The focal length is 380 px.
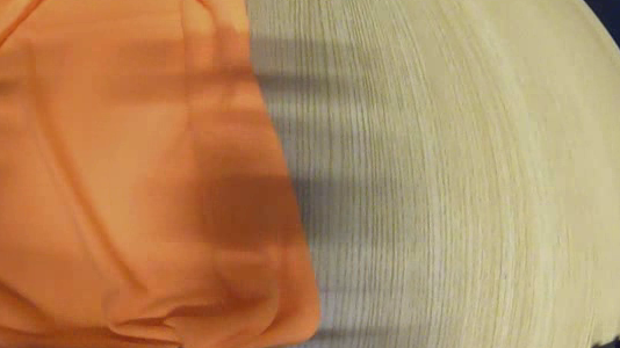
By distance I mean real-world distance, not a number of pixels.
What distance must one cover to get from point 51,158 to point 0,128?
54mm

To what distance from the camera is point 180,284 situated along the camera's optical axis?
0.157 metres

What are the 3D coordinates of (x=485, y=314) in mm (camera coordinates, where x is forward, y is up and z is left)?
(188, -86, -110)

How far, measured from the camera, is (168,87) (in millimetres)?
199

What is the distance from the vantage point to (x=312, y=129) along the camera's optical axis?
212 mm

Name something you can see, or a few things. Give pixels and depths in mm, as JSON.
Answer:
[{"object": "wooden table", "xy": [462, 173], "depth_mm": 217}]

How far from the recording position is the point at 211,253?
0.168 m

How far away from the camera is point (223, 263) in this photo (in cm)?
16.6

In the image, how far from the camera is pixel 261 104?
205mm

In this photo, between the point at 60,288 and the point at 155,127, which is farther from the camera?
the point at 155,127

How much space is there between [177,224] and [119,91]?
9.9 centimetres

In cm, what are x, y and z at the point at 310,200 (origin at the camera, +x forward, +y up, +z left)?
(19.6, -1.5, -0.1)

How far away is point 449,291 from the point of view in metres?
0.189

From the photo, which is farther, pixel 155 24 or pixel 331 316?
pixel 155 24

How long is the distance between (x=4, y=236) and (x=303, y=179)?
0.170m

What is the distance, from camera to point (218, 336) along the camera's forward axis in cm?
14.4

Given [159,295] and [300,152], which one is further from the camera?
[300,152]

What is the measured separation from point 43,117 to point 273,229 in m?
0.153
